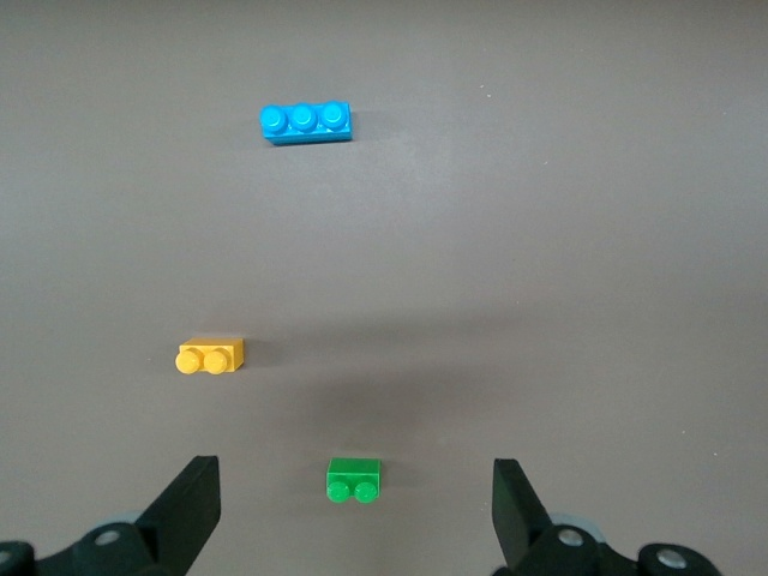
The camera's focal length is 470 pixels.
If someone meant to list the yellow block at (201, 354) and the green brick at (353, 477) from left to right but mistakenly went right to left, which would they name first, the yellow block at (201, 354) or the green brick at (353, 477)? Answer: the green brick
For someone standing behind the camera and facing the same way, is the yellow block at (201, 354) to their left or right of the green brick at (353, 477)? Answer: left
